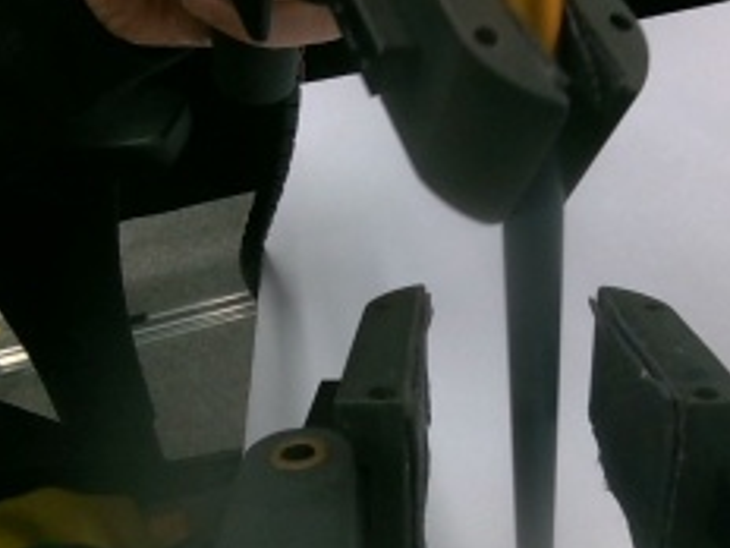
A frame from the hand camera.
In this image, the depth of the spot at x=586, y=533 is roughly 7.6 inches.
Looking at the spot at x=347, y=259 and the spot at x=158, y=341, the one further back is the spot at x=158, y=341.
In this image, the depth of the spot at x=357, y=281 is roughly 12.5 inches.
Of the spot at x=105, y=521 and the spot at x=234, y=228, the one farther from the camera is the spot at x=234, y=228.
The depth of the spot at x=382, y=250 is 13.1 inches.
